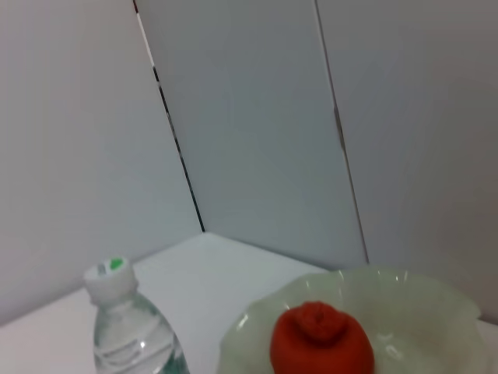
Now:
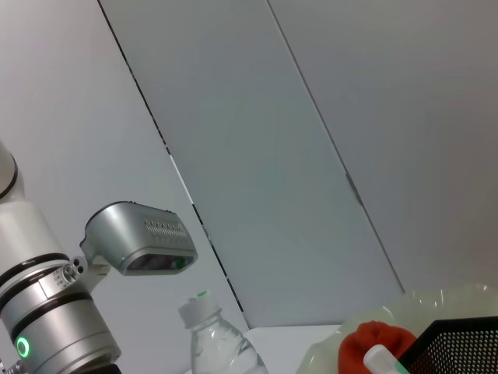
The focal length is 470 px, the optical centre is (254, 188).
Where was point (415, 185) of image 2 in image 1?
[411, 149]
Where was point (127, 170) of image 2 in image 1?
[85, 33]
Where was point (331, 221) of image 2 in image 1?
[306, 157]
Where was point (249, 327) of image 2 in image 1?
[202, 229]
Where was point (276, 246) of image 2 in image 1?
[243, 162]
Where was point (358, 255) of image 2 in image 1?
[327, 201]
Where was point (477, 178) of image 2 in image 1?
[487, 166]
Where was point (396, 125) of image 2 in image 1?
[411, 74]
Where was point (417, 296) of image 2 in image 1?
[377, 272]
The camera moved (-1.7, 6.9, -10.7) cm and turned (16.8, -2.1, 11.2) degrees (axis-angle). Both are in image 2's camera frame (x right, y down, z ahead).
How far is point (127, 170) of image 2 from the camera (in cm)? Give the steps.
In image 1: (85, 33)
Lens distortion: small
Corrected for the turn = (85, 33) rotated by (-16.8, 2.1, -11.2) degrees = (98, 208)
Parallax in y = 208 - 170 = 38 px
Pixels from centre = 208 - 188 = 20 px
Depth = (focal length * move down - pixels from centre * move ahead) / parallax = (470 * 6.9 - 20 * (-10.7)) / 38 = (3243 - (-214)) / 38 = 3457 / 38 = 91.0 cm
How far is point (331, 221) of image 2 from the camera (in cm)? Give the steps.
In image 1: (306, 157)
Lens distortion: small
Corrected for the turn = (306, 157) rotated by (-16.8, 2.1, -11.2) degrees = (331, 284)
Parallax in y = 284 - 221 = 63 px
Pixels from centre = 284 - 188 = 96 px
Depth = (focal length * move down - pixels from centre * move ahead) / parallax = (470 * 6.9 - 96 * (-10.7)) / 63 = (3243 - (-1027.2)) / 63 = 4270.2 / 63 = 67.8 cm
